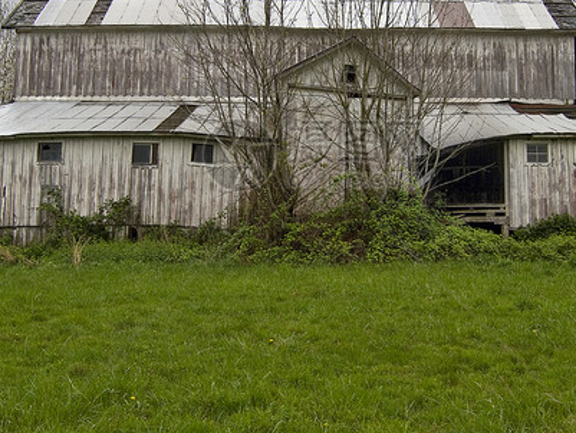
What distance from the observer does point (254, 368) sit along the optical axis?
6873mm

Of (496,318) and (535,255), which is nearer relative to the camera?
(496,318)

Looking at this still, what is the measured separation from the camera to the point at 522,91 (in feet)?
81.5

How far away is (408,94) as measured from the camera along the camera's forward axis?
56.0 feet

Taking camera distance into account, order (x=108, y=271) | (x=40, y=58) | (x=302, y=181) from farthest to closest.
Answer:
(x=40, y=58) > (x=302, y=181) > (x=108, y=271)

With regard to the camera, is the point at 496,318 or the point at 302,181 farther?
the point at 302,181

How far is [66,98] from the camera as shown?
25.5 metres

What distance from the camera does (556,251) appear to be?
14.3m

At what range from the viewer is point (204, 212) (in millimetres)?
19335

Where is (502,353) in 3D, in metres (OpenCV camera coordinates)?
(2.40, 1.51, 7.25)

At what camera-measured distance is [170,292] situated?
11.1 m

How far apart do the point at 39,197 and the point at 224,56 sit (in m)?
7.58

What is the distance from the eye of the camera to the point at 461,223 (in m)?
17.3

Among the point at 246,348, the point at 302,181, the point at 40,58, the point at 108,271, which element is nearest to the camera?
the point at 246,348

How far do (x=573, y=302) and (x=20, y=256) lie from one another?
12.8 m

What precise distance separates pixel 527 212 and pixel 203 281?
11.1 metres

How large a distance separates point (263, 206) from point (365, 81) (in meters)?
4.27

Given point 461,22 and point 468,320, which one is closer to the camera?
point 468,320

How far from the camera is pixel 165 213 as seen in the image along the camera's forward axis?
1931cm

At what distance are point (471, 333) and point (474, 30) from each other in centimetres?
1955

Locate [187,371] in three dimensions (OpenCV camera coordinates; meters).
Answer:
(-1.02, 1.57, 6.84)

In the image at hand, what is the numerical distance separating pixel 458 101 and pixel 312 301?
16268 millimetres

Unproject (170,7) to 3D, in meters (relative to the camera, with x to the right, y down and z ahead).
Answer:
(-4.87, -8.69, 26.23)
